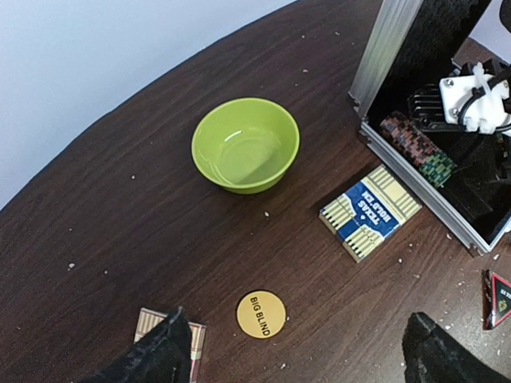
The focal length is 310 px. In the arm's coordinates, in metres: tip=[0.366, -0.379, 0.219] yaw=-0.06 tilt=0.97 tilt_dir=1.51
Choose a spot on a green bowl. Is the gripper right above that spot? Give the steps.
Green bowl: pixel (244, 145)
Where the gripper would land: (297, 338)
Error right in the image ≈ -0.063 m
Error up in the image ≈ 0.211 m
Image right, in the arm's axes = (cos(yaw), sin(yaw)) = (cos(-0.06), sin(-0.06)) = (0.998, -0.060)
Image up, in the arm's axes = (-sin(yaw), cos(yaw)) = (0.060, 0.998)
Move = error right · image right + error up · image up = -0.063 · (0.998, -0.060) + 0.211 · (0.060, 0.998) = (-0.050, 0.214) m
Goal = tip + move = (0.366, -0.379) + (-0.050, 0.214) = (0.316, -0.165) m
Distance to move = √((-0.050)² + 0.214²) = 0.220 m
Lined up (within 0.02 m)? 0.220 ≥ 0.02, so no
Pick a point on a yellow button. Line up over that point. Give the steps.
Yellow button: pixel (261, 314)
Where the gripper would land: (297, 338)
Error right in the image ≈ -0.034 m
Error up in the image ≈ 0.023 m
Image right, in the arm's axes = (cos(yaw), sin(yaw)) = (cos(-0.06), sin(-0.06)) = (0.998, -0.060)
Image up, in the arm's axes = (-sin(yaw), cos(yaw)) = (0.060, 0.998)
Move = error right · image right + error up · image up = -0.034 · (0.998, -0.060) + 0.023 · (0.060, 0.998) = (-0.033, 0.025) m
Goal = tip + move = (0.366, -0.379) + (-0.033, 0.025) = (0.333, -0.354) m
Distance to move = √((-0.033)² + 0.025²) = 0.041 m
Lined up to begin with (within 0.02 m)? 0.041 ≥ 0.02, so no
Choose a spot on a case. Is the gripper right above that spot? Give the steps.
Case: pixel (387, 31)
Where the gripper would land: (297, 338)
Error right in the image ≈ 0.077 m
Error up in the image ≈ 0.225 m
Image right, in the arm's axes = (cos(yaw), sin(yaw)) = (cos(-0.06), sin(-0.06)) = (0.998, -0.060)
Image up, in the arm's axes = (-sin(yaw), cos(yaw)) = (0.060, 0.998)
Move = error right · image right + error up · image up = 0.077 · (0.998, -0.060) + 0.225 · (0.060, 0.998) = (0.090, 0.220) m
Goal = tip + move = (0.366, -0.379) + (0.090, 0.220) = (0.456, -0.159) m
Distance to move = √(0.090² + 0.220²) = 0.238 m
Lined up (within 0.02 m)? 0.238 ≥ 0.02, so no
